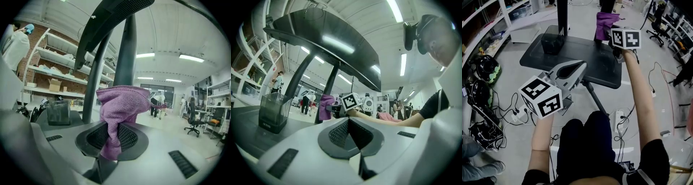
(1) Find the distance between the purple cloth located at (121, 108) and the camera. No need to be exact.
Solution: 0.09 m
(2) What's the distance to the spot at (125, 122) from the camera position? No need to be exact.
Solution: 0.09 m
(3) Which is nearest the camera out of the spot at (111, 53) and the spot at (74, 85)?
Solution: the spot at (74, 85)
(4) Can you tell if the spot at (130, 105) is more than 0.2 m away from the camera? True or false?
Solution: false
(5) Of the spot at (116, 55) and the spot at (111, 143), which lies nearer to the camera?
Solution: the spot at (111, 143)
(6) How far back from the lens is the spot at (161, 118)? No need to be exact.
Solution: 2.08 m
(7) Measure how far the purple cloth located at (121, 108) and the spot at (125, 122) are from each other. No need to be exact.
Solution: 0.03 m
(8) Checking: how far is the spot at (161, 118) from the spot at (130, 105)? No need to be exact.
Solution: 3.30 m
